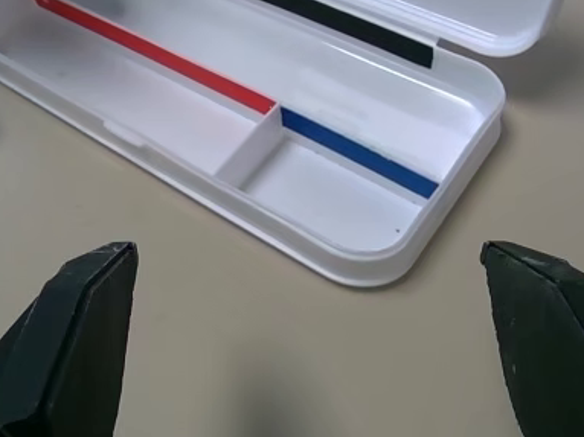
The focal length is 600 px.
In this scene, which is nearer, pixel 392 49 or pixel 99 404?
pixel 99 404

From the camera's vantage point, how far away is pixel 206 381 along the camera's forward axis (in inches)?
6.37

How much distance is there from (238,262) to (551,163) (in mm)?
101

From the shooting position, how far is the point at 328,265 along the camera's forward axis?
17.6 centimetres

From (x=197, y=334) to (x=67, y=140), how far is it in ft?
0.306

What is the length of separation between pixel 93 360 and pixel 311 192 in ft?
0.368

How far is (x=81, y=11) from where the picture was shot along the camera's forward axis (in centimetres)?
23.6

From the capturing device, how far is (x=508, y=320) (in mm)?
109

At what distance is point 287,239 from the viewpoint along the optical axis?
182 mm

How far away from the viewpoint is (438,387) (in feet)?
0.510

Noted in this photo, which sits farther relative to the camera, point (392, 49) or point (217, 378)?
point (392, 49)

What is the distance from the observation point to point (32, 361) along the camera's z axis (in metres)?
0.079

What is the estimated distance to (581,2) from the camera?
0.225 metres

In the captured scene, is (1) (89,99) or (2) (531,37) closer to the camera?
(2) (531,37)

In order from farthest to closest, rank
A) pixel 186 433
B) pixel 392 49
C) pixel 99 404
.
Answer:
pixel 392 49 > pixel 186 433 > pixel 99 404

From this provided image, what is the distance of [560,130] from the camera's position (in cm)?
19.5

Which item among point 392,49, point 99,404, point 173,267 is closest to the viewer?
point 99,404

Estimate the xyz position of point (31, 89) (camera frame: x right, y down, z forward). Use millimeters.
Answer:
(-99, -49, 223)

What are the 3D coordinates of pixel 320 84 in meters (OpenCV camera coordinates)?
(0.010, -0.046, 0.210)

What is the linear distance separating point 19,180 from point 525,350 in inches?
6.81

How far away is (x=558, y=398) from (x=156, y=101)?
0.550 feet

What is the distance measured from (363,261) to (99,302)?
0.290 ft

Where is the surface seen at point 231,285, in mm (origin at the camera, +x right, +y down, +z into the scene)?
(-18, 20, 178)
